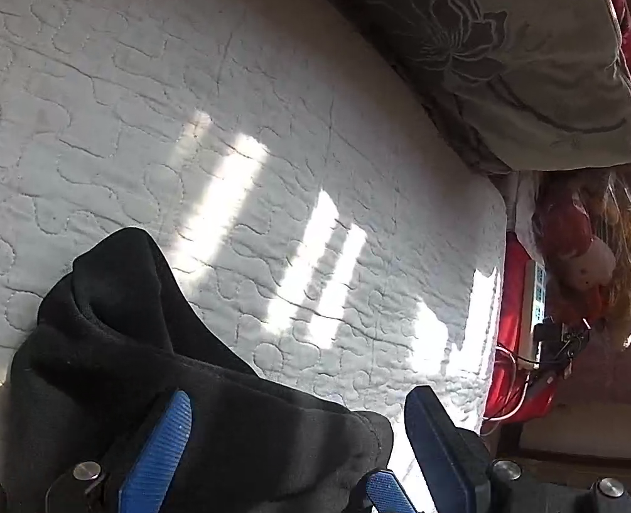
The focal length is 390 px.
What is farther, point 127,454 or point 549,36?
point 549,36

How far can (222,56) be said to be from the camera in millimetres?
203

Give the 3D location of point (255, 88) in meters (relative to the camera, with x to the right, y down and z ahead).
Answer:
(-0.035, -0.104, 0.220)

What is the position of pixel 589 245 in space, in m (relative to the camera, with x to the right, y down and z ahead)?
(0.665, -0.042, 0.769)

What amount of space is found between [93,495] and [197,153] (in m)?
0.163

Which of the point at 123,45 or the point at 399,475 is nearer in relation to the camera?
the point at 123,45

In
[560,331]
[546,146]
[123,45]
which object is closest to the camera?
[123,45]

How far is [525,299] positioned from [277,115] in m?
0.678

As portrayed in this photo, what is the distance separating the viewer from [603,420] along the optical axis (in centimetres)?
160.7

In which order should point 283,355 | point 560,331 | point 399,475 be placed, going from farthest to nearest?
1. point 560,331
2. point 399,475
3. point 283,355

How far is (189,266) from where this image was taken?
179mm

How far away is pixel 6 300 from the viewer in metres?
0.114

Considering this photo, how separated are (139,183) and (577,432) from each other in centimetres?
246.4

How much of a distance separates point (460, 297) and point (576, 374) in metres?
1.642

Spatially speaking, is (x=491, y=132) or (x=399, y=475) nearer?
(x=399, y=475)

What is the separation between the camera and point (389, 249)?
0.318m

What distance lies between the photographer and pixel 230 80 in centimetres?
20.6

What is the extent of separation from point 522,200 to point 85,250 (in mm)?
832

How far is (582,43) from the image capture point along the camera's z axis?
10.35 inches

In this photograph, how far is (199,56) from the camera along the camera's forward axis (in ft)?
0.629

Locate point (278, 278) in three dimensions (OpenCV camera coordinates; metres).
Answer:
(-0.022, 0.013, 0.224)

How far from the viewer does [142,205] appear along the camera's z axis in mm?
162

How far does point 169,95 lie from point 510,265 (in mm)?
706
